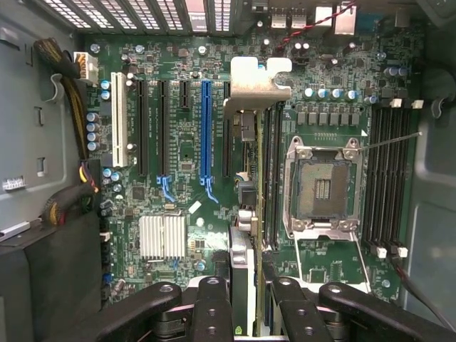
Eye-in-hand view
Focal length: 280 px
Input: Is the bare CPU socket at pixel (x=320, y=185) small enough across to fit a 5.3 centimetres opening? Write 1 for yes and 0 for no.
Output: 0
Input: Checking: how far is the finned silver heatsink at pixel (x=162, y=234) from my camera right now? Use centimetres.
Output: Approximately 28.0 centimetres.
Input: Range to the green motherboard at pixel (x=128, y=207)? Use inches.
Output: 11.0 inches or so.
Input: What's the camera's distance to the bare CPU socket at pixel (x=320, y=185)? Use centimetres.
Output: I'd say 27.8 centimetres.
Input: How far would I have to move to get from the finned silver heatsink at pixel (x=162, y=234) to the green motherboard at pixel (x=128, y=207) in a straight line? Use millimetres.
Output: About 43 millimetres apart.
